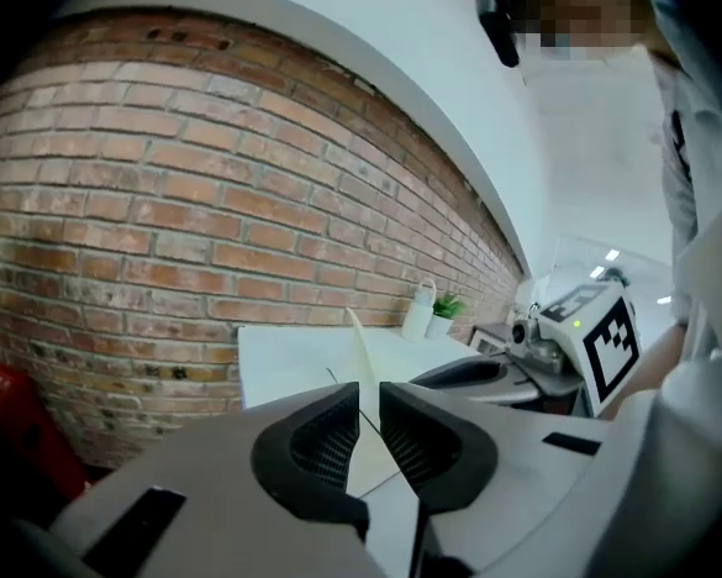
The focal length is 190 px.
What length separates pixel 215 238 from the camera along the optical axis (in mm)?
325

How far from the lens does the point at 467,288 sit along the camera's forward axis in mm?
1025

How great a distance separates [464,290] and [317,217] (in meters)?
0.94

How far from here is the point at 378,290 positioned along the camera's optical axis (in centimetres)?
61.3

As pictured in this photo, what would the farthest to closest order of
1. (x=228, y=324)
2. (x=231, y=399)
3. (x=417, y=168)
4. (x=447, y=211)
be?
(x=447, y=211) > (x=417, y=168) > (x=231, y=399) > (x=228, y=324)

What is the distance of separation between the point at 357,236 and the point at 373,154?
0.24m

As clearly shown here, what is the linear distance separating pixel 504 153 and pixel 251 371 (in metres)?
1.20

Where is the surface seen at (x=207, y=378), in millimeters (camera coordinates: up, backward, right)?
(-226, -376, -395)

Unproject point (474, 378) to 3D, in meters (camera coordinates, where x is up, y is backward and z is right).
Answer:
(-0.088, -0.153, 0.111)

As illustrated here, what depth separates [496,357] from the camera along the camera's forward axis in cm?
14.9

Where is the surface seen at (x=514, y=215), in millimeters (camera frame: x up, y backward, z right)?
(437, -854, 887)

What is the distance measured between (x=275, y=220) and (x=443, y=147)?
24.13 inches

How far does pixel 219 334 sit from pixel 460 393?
1.584ft

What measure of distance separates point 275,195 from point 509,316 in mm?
2723

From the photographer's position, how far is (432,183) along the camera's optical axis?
2.041 feet

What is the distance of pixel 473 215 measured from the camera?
848 millimetres

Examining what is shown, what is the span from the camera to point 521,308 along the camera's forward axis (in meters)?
1.91

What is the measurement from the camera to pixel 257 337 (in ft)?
1.23

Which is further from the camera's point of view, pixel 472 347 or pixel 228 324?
pixel 472 347

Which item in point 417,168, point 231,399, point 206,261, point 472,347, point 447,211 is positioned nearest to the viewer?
point 206,261

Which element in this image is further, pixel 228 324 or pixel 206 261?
pixel 228 324

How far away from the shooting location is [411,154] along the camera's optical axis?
0.53 m

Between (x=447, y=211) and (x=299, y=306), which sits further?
(x=447, y=211)
